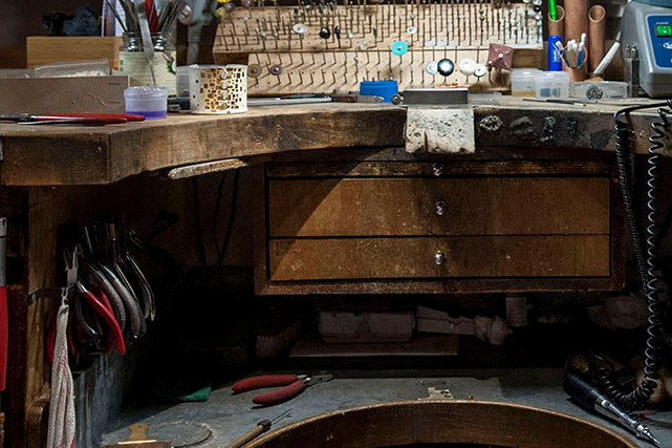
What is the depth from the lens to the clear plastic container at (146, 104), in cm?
162.6
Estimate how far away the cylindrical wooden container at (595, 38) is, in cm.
228.3
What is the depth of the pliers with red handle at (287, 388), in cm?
183.7
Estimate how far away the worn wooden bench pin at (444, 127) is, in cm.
165.0
